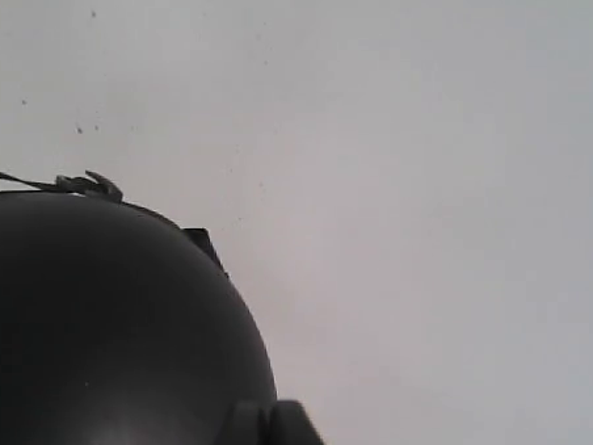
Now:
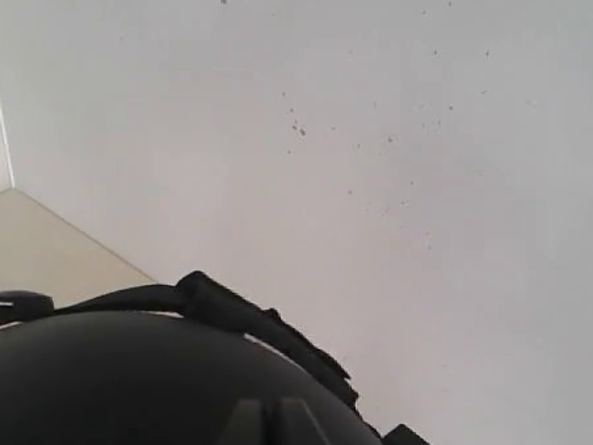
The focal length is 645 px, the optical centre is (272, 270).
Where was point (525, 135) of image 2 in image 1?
[277, 244]
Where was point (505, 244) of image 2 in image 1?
[269, 319]
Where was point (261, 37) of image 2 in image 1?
[100, 167]
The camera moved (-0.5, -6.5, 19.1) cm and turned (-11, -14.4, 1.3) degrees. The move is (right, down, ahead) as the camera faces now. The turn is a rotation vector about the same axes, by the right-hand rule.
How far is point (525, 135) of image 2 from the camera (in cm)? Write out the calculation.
In image 1: (277, 244)
Lens distortion: small
Corrected for the turn = (277, 244) rotated by (11, 14.4, -1.3) degrees = (444, 112)
Parallax in x = 444 - 525 = -81 px
Pixels from centre = 444 - 272 = 172 px
Depth = (focal length × move right - pixels from centre × move ahead) / parallax = (645 × (-0.5) - 172 × 19.1) / (-81) = (-322.5 - 3285.2) / (-81) = -3607.7 / (-81) = 44.5 cm
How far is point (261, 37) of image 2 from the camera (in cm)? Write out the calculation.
In image 1: (100, 167)
Lens distortion: small
Corrected for the turn = (100, 167) rotated by (11, 14.4, -1.3) degrees = (259, 42)
Parallax in y = 42 - 37 = 5 px, too small to triangulate
Depth by eye ≈ 56.0 cm
